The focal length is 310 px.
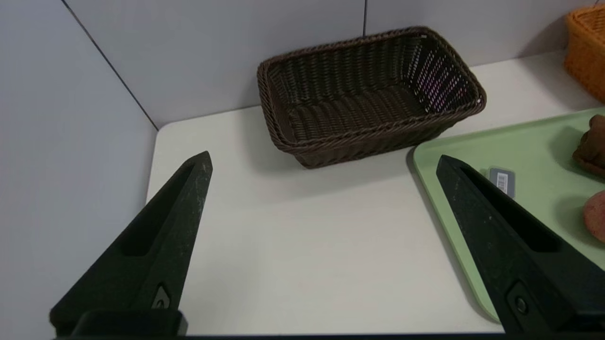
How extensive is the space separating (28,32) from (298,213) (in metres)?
0.377

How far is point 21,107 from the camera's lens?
0.968ft

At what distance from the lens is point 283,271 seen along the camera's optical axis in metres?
0.403

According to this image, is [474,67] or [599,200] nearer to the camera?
[599,200]

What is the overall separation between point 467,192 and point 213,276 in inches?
14.92

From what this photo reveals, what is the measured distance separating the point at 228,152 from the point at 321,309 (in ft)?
0.988

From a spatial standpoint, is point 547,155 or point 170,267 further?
point 547,155

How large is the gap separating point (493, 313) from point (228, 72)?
51.0 centimetres

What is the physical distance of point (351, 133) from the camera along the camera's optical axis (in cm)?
39.4

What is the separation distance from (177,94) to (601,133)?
2.106ft

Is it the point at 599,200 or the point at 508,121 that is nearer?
the point at 599,200

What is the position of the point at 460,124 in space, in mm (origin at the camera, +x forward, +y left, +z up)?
(509, -267, 79)

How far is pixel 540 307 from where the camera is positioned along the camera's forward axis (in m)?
0.070

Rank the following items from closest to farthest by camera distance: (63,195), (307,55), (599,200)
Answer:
(63,195) < (599,200) < (307,55)

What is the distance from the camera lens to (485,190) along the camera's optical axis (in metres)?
0.097

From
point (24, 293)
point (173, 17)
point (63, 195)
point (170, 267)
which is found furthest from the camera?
point (173, 17)

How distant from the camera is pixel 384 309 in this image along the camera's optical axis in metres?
0.363

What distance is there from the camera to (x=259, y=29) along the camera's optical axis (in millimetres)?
471

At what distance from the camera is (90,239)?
1.176ft

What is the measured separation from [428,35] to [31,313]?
608mm

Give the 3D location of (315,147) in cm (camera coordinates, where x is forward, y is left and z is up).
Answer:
(38.8, -1.7, 3.2)

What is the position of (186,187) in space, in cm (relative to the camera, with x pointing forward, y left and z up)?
(9.8, 3.7, -0.5)

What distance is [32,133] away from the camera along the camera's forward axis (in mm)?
302
